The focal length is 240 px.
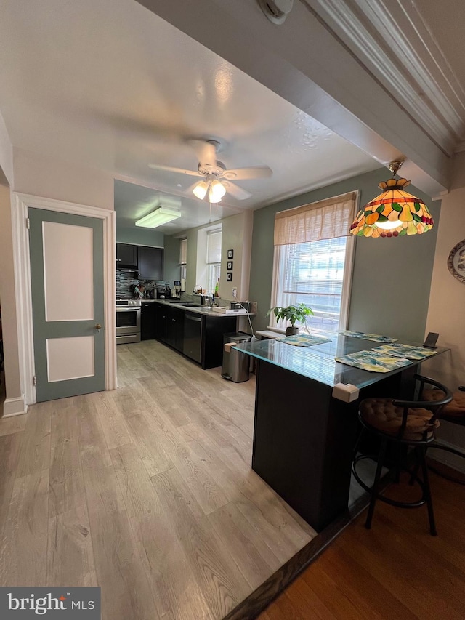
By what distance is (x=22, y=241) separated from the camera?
7.77 feet

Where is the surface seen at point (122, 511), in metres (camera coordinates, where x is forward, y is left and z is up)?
(1.45, 0.66, -1.20)

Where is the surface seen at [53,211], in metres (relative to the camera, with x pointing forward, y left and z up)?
(2.50, 1.85, 1.02)

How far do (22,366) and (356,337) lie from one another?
3.34m

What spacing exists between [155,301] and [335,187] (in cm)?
396

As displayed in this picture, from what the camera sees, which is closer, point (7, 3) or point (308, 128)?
point (7, 3)

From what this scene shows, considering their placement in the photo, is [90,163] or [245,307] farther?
[245,307]

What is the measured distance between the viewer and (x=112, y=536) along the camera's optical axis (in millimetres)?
1298

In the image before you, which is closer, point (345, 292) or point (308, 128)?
point (308, 128)

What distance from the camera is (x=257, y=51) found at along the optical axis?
82 cm

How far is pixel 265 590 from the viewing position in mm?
1092

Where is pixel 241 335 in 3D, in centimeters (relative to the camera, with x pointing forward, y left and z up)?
(373, -14, -39)

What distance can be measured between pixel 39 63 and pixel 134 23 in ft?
2.17

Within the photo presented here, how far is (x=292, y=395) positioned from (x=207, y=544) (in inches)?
35.3

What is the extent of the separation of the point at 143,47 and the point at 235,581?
2.63m

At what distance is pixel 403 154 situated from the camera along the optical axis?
1.42 m

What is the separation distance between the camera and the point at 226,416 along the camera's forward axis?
2533 mm

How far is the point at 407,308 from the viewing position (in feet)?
7.41

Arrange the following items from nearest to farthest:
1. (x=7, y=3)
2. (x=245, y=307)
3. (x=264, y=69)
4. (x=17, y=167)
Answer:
(x=264, y=69) → (x=7, y=3) → (x=17, y=167) → (x=245, y=307)

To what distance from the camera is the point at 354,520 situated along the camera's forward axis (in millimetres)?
1460

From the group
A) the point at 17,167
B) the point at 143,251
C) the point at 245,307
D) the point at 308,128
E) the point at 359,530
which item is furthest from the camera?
the point at 143,251

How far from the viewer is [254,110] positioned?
5.34 feet

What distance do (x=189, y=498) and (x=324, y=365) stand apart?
3.98 feet
